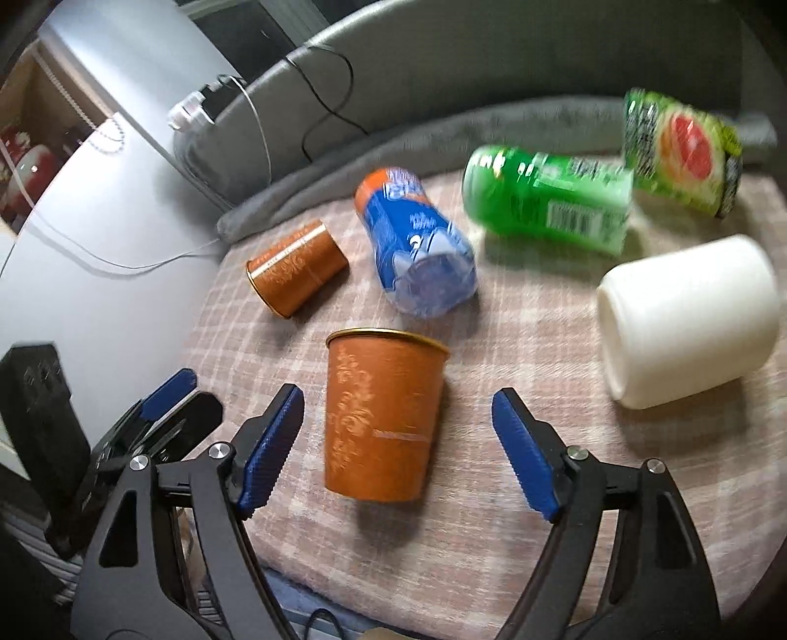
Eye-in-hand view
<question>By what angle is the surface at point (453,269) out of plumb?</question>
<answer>About 2 deg</answer>
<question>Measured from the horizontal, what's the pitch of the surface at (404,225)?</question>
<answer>About 6 deg</answer>
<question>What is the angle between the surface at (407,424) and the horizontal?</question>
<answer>About 60 deg</answer>
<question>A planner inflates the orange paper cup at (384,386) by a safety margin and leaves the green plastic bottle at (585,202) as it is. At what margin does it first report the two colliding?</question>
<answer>About 9.3 cm</answer>
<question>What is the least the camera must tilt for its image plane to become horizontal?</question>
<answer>About 41 deg</answer>
